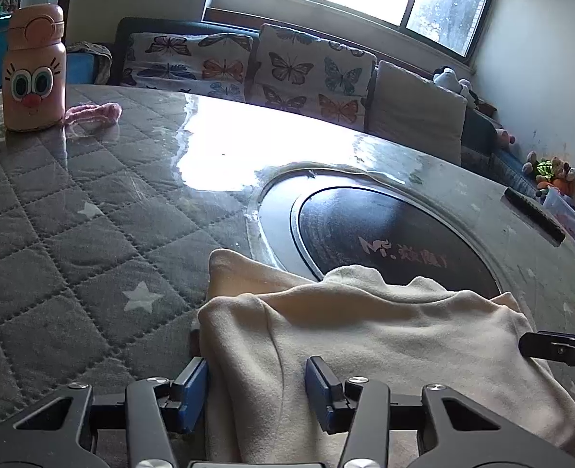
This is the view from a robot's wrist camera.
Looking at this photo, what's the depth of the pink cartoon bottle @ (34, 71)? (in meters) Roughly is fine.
About 0.29 meters
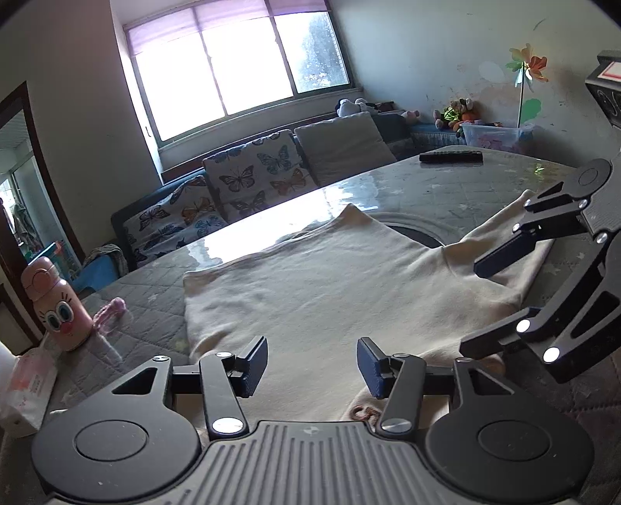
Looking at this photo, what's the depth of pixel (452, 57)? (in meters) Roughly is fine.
About 1.43 meters
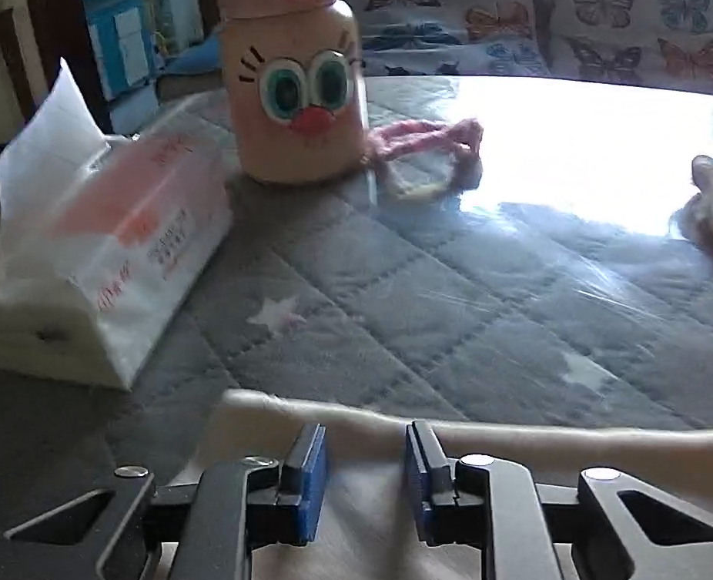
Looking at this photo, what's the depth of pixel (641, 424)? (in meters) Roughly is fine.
About 0.18 meters
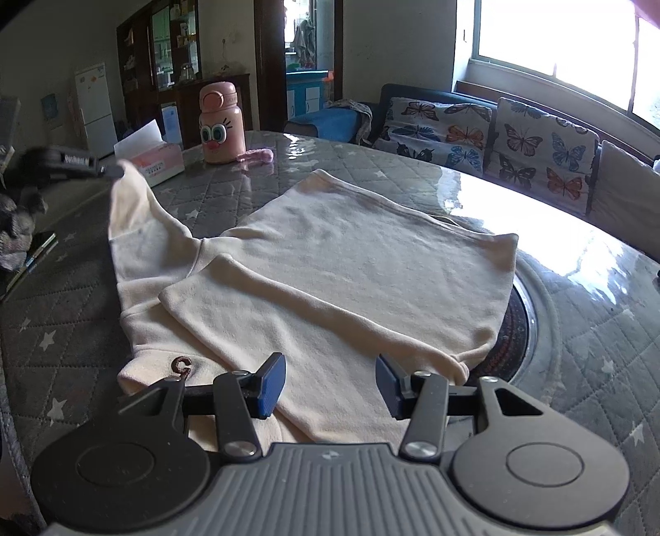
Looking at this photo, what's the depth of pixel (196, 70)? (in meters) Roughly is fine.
About 2.40 meters
